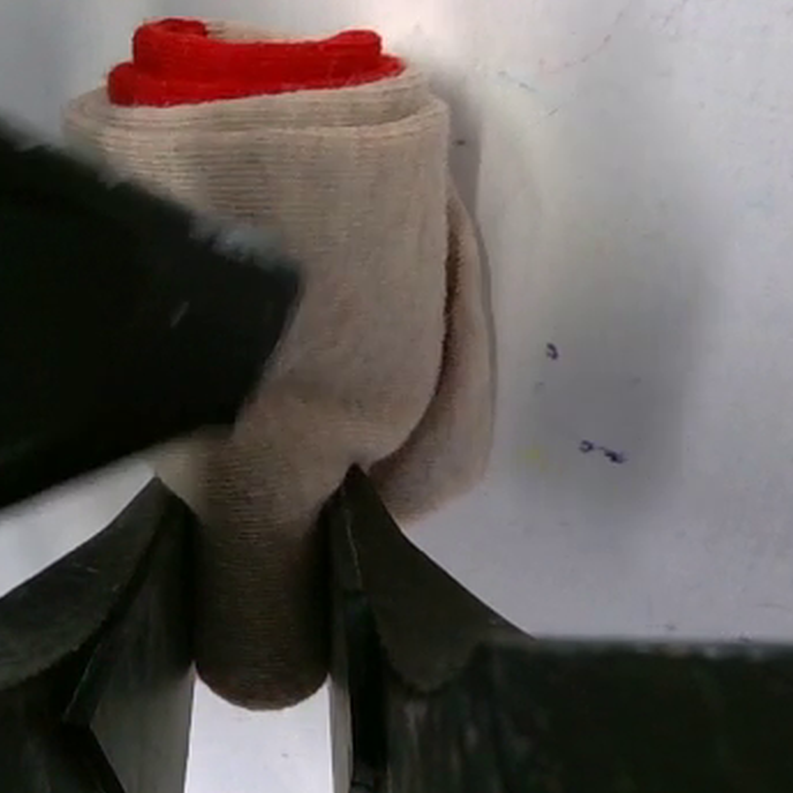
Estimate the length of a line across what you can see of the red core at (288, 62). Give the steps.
Real span ~ 3.4 cm
Opposite edges: (123, 62), (402, 62)
Span in the image = 402 - 123 = 279 px
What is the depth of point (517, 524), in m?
0.14
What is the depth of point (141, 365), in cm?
5.9
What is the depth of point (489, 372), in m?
0.13
